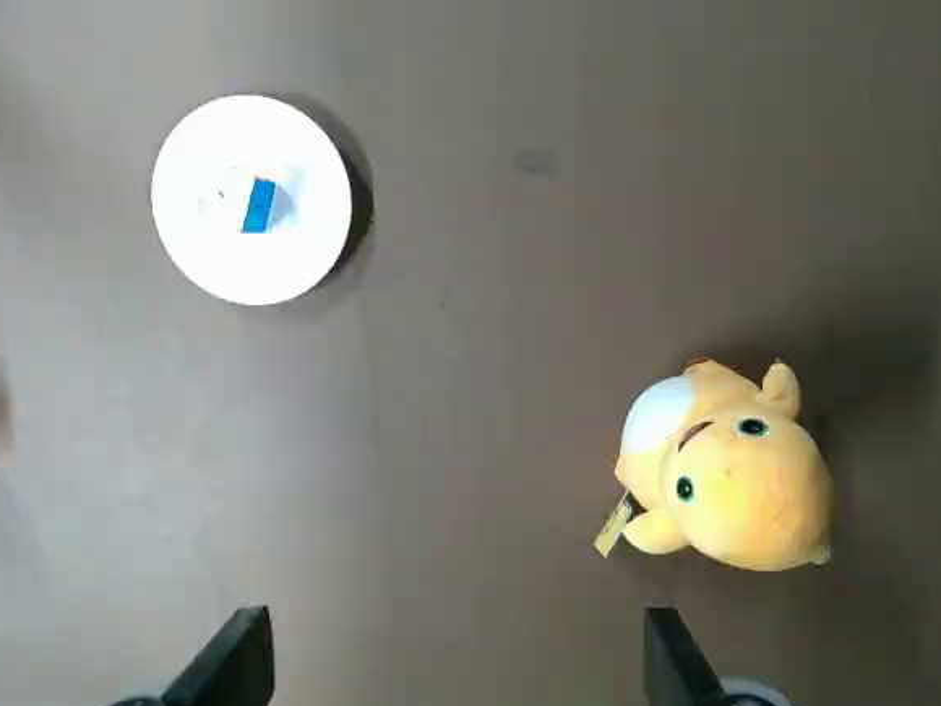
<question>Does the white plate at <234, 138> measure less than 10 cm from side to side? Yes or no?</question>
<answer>no</answer>
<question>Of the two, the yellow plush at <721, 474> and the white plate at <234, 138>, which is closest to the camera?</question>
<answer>yellow plush</answer>
